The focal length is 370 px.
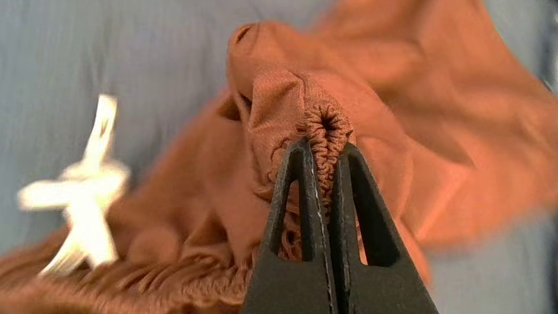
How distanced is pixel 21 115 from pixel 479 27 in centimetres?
38.6

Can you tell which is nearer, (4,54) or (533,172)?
(4,54)

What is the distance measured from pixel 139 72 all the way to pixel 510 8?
0.38m

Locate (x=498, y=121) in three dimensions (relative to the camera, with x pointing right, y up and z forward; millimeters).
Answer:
(192, 31, 317)

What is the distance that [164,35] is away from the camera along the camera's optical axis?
0.28 meters

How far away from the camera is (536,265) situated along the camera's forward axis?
34.8 cm

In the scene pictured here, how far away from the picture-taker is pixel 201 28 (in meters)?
0.29

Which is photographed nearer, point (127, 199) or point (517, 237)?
point (127, 199)

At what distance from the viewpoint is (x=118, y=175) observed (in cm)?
24.0

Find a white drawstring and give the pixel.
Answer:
(88, 191)

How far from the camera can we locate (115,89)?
269mm

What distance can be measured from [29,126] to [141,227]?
106 millimetres

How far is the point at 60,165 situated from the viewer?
252 millimetres

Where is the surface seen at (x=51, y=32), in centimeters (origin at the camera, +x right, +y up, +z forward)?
(-15.7, 8.6, 25.7)

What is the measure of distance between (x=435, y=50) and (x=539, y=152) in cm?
13.0

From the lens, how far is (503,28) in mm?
382

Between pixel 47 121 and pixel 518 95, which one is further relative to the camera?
pixel 518 95

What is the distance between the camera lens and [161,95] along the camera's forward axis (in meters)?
0.28
